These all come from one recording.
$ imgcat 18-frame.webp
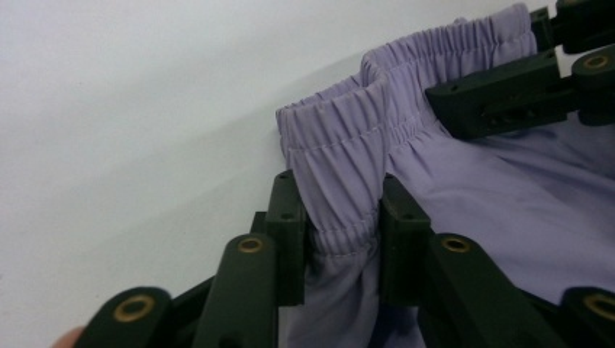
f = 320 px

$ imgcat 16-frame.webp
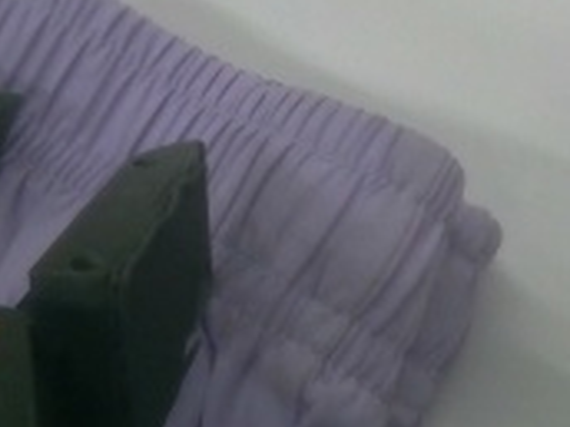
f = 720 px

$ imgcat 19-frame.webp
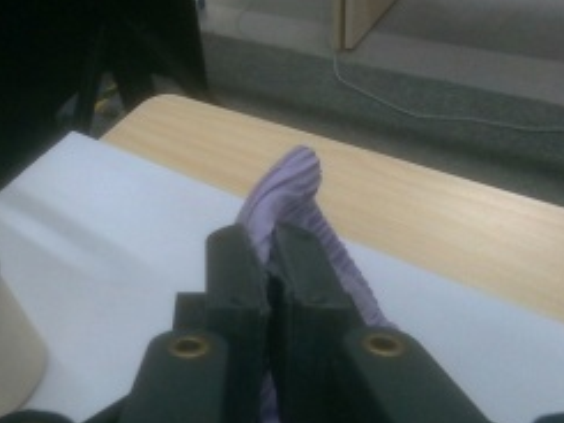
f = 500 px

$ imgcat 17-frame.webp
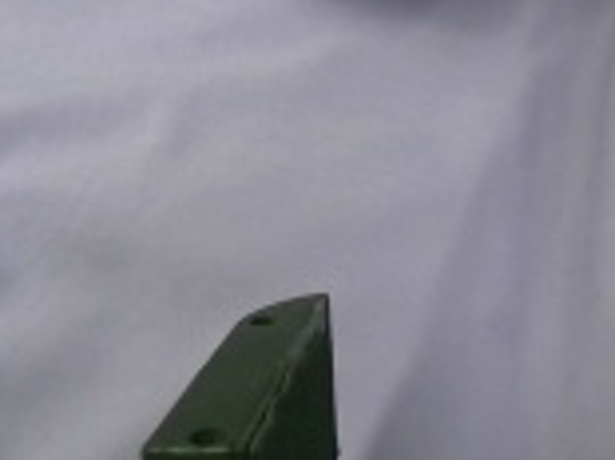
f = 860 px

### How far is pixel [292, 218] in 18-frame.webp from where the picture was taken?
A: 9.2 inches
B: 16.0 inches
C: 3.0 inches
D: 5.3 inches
C

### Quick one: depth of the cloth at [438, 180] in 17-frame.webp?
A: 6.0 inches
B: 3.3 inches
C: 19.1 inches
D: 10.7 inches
A

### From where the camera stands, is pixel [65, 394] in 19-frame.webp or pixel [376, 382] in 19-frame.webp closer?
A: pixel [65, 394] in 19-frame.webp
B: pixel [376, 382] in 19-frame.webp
B

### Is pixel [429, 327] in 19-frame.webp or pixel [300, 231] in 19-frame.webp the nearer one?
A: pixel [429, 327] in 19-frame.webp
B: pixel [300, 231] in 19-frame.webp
B

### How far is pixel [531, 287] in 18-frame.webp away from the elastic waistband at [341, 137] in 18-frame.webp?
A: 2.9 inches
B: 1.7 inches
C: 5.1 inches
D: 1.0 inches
A

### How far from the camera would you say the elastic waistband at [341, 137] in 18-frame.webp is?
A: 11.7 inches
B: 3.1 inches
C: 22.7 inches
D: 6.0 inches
B

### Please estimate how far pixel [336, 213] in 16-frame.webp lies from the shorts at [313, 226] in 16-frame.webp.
0.2 inches

